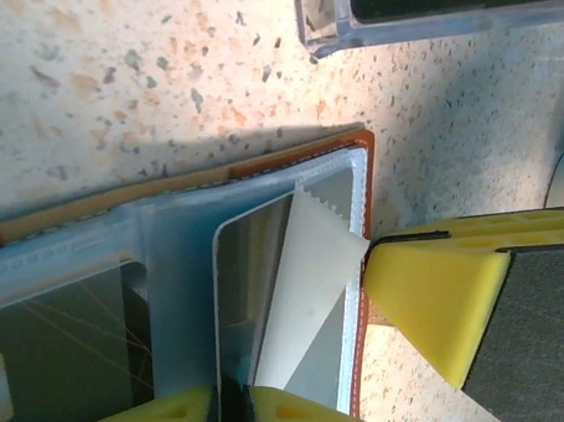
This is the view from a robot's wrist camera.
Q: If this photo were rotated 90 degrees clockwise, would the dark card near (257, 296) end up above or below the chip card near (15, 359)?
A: below
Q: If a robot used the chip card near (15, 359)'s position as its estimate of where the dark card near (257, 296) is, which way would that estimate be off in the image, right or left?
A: left
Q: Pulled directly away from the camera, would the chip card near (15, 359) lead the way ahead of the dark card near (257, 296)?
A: no
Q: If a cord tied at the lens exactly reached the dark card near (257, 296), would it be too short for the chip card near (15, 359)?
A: no
